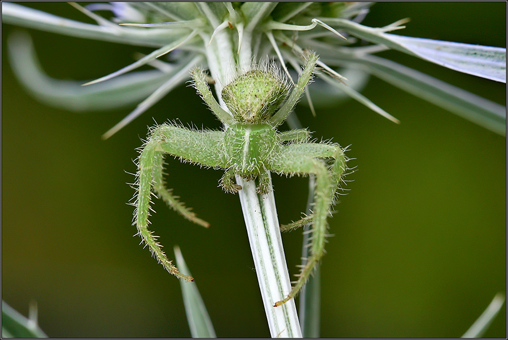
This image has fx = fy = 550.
The breadth of the plant stem at column 258, row 206 is about 0.2 cm.
To fit around the spider at column 245, row 155, the fingers should spread 1.5 cm.
The image puts the spider at column 245, row 155 at a depth of 3.6 cm.
